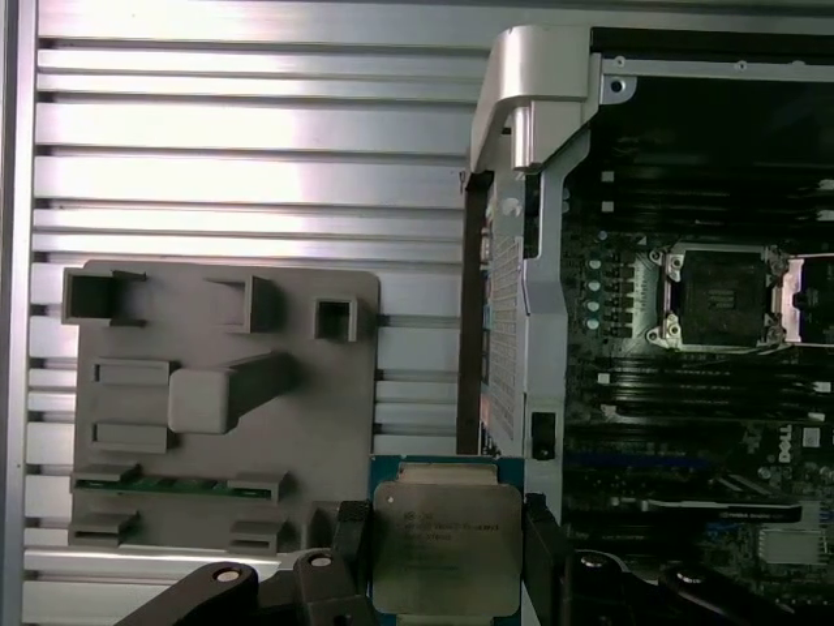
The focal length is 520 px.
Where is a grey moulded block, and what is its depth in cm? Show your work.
Location: (99, 299)
Endpoints: (65, 296), (140, 299)
Size in the image = sqrt((140 - 65)^2 + (299 - 296)^2) = 75 px
Physical size ≈ 4.9 cm
Distance = focal length * physical size / size in the image = 520 * 4.9 / 75 = 34.0 cm
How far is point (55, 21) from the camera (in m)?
0.384
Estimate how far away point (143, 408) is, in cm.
37.5
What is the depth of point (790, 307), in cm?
34.7
